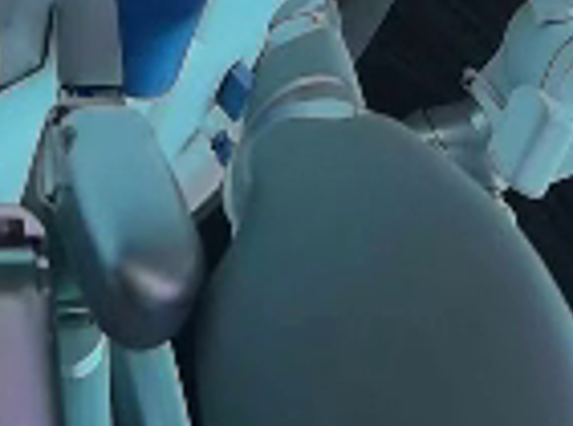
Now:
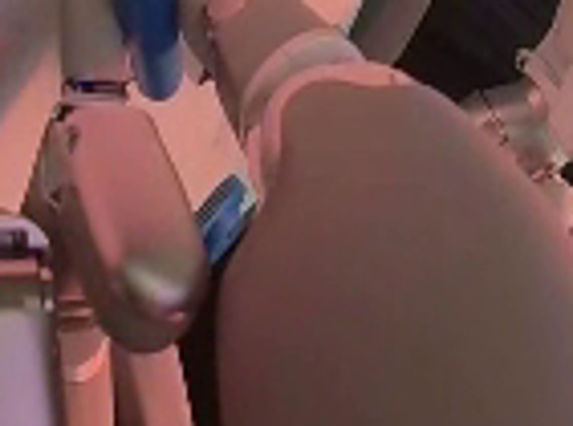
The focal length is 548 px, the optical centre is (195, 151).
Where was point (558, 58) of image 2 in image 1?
[503, 80]
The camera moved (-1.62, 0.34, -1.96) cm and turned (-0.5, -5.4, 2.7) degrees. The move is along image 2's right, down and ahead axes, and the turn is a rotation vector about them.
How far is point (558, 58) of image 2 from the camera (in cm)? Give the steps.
In image 1: (503, 80)
Lens distortion: too large to triangulate
Estimated depth ≈ 34.2 cm
